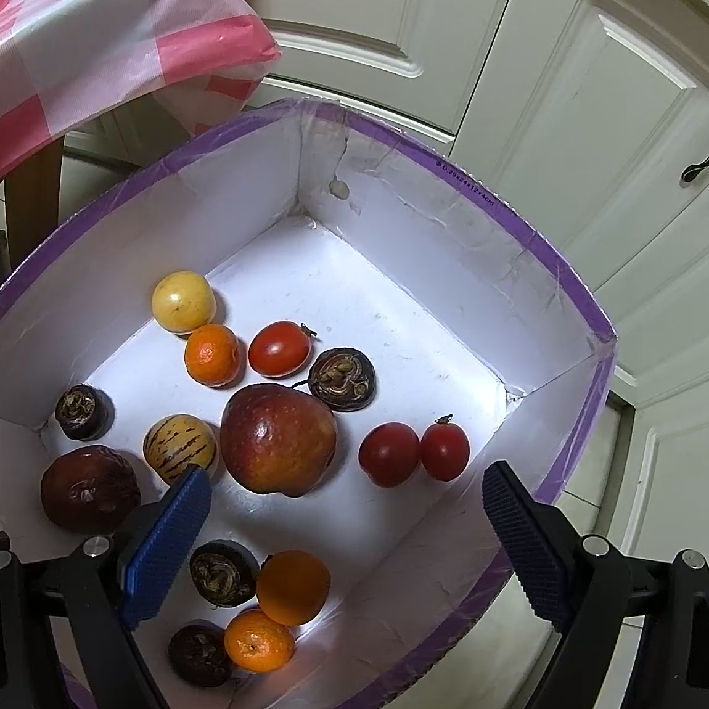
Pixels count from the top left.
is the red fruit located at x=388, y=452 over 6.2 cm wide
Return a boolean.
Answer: false
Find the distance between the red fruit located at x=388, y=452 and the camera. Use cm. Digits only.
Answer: 21.6
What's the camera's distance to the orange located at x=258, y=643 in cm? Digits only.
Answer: 16.9
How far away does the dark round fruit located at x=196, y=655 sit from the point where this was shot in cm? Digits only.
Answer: 16.6
